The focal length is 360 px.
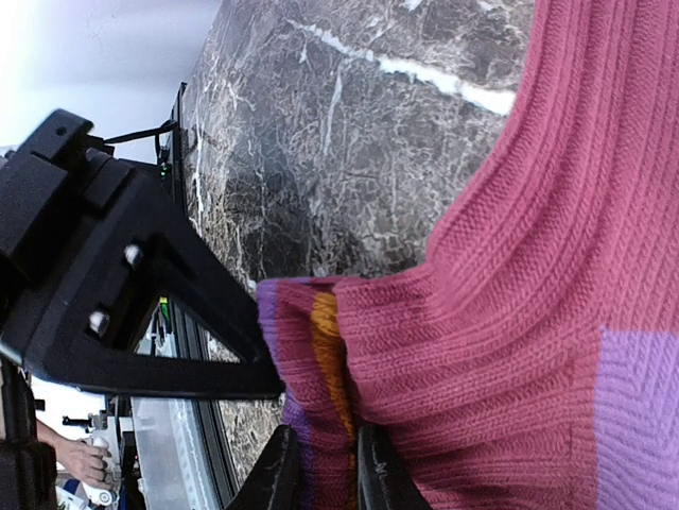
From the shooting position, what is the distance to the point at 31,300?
70 mm

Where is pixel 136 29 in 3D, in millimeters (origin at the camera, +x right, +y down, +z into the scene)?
(-265, -310, 383)

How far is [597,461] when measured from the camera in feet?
0.152

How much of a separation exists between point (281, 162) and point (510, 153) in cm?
11.3

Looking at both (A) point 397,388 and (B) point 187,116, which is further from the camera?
(B) point 187,116

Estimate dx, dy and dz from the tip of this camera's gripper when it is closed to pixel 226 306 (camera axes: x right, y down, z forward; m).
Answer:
(-0.032, -0.037, 0.013)

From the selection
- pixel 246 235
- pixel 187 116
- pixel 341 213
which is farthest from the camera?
pixel 187 116

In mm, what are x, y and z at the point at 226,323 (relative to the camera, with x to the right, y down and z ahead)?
(-32, 21, 109)

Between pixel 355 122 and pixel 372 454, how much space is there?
101 millimetres

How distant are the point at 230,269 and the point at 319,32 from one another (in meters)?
0.132

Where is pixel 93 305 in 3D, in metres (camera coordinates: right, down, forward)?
(-0.061, 0.013, 0.080)

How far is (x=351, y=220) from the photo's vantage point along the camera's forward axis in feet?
0.380

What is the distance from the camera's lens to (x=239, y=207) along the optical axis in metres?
0.198

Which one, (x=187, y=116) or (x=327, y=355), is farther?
(x=187, y=116)

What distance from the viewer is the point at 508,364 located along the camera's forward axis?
6.4 cm

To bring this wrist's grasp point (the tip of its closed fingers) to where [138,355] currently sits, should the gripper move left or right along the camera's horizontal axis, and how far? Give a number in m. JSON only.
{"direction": "left", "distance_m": 0.051}

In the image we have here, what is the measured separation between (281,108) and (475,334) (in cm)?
14.3

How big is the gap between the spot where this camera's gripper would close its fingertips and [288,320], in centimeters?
3.7

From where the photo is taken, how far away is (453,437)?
0.072 m

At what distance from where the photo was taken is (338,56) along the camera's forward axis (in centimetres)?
13.2

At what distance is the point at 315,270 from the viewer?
0.427ft

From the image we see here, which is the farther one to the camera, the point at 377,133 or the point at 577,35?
the point at 377,133

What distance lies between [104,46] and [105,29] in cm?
2.6

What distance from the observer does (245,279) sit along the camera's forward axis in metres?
0.180

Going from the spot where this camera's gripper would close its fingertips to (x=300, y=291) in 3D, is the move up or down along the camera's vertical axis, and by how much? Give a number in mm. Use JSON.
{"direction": "up", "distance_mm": 42}

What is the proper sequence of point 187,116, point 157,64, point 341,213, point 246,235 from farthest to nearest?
point 157,64, point 187,116, point 246,235, point 341,213

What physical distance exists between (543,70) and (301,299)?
81 millimetres
